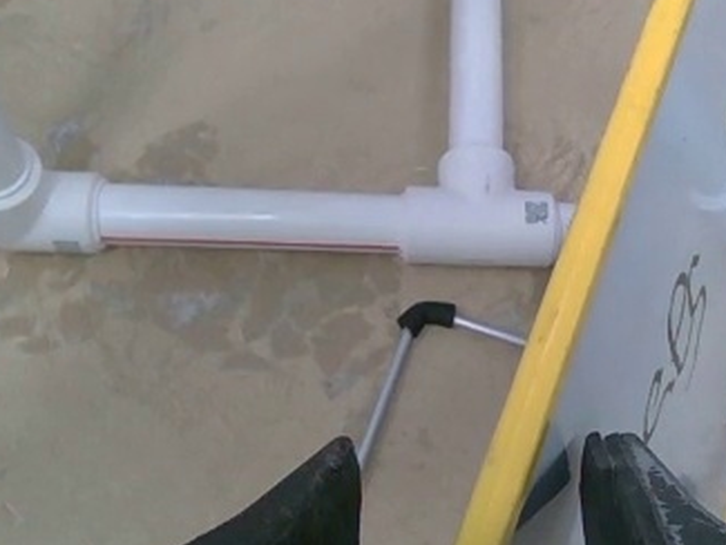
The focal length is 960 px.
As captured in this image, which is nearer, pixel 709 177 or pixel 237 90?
pixel 709 177

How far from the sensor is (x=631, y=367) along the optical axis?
0.17 meters

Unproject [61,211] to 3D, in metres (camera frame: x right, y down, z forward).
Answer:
(-0.117, -0.024, 0.411)

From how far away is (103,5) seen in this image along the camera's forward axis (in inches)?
19.18

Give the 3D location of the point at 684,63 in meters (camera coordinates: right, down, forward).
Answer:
(0.053, -0.035, 0.153)

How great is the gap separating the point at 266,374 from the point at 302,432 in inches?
1.15

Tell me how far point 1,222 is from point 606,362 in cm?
31.1

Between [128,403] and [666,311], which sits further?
[128,403]

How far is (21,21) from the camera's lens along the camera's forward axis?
483 millimetres

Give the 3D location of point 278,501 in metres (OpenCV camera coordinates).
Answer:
(-0.009, 0.027, 0.114)

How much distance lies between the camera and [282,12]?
489mm

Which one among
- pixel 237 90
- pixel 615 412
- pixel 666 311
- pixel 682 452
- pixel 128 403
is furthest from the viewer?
pixel 237 90

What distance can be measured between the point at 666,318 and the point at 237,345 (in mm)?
263

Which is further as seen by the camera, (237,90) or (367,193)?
(237,90)

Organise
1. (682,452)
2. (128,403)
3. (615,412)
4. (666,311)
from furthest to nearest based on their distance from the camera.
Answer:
1. (128,403)
2. (682,452)
3. (666,311)
4. (615,412)

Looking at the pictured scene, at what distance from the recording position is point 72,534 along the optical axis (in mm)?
388

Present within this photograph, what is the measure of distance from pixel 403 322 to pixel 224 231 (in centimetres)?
8.4

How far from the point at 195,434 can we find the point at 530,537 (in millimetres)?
288

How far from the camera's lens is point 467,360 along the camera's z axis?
0.42m

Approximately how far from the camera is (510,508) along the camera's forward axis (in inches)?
4.76

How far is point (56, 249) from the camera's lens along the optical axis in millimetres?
421

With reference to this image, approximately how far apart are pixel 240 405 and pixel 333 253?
78 millimetres

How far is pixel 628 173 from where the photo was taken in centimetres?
13.7
